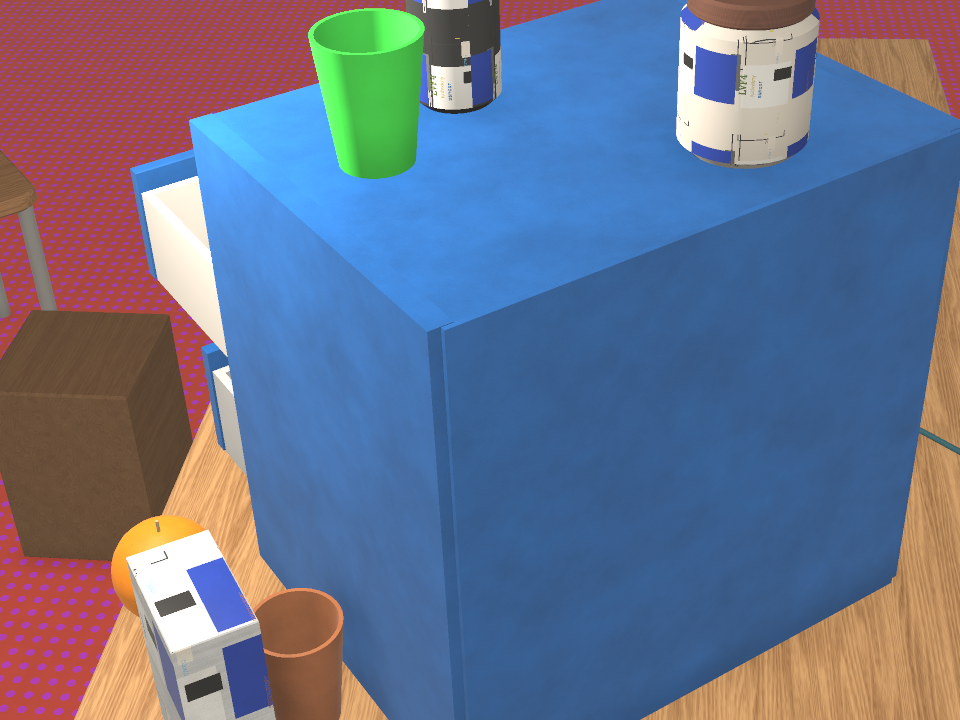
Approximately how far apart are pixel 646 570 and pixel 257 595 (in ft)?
1.144

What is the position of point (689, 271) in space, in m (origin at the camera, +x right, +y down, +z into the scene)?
(0.120, -0.051, 0.878)

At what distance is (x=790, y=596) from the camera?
1107 mm

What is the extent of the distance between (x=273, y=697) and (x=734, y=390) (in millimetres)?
383

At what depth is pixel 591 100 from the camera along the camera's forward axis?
101.0 centimetres

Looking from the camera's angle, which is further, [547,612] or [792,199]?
[547,612]

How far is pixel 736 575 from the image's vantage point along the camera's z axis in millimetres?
1055

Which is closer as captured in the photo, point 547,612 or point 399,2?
point 547,612

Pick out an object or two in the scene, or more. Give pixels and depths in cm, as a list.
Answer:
- cup [308, 672]: 102.6 cm

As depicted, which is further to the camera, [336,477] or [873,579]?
[873,579]

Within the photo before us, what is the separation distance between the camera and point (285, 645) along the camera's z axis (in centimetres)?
108.2

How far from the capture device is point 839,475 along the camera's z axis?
106.6cm

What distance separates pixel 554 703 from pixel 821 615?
24.9cm

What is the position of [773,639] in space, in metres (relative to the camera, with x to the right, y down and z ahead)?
(0.216, 0.206, 1.122)

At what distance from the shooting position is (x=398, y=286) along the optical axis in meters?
0.831

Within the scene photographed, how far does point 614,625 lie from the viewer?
100.4cm

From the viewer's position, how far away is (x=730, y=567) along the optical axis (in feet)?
3.432

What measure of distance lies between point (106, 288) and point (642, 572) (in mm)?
2494
